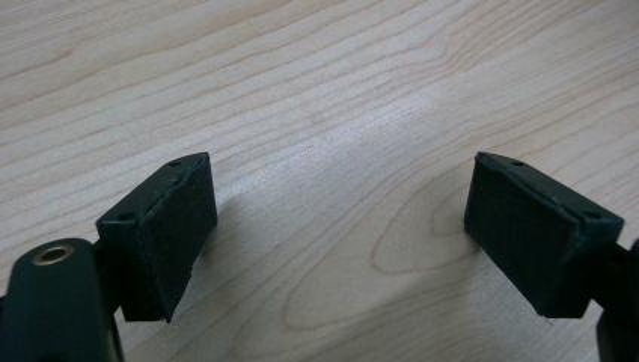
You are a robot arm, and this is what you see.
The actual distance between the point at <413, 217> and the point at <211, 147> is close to 7.2 centimeters.
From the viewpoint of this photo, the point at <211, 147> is 11.4 centimeters away.
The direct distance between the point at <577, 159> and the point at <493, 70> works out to 4.5 centimeters.
